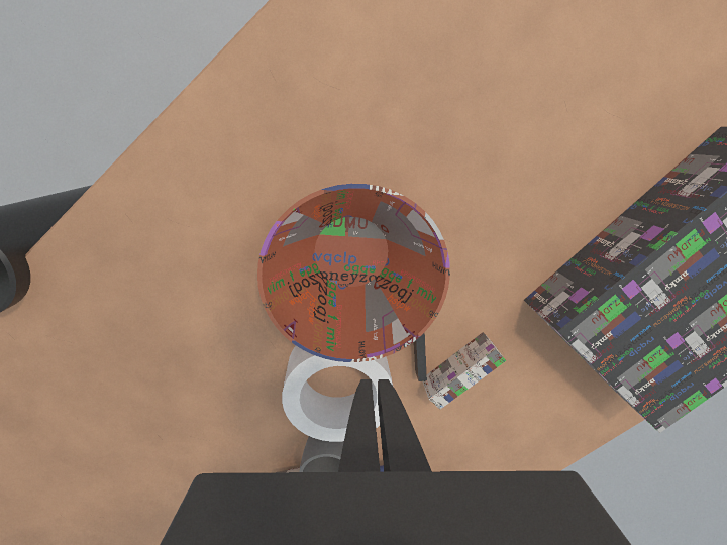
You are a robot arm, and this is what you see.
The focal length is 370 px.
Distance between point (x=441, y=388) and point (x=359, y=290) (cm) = 13.5
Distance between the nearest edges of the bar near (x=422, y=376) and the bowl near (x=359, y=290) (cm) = 4.4
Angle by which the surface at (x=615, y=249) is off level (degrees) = 90
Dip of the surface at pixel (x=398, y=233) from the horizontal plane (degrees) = 59
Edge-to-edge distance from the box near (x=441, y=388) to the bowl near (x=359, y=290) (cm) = 9.7
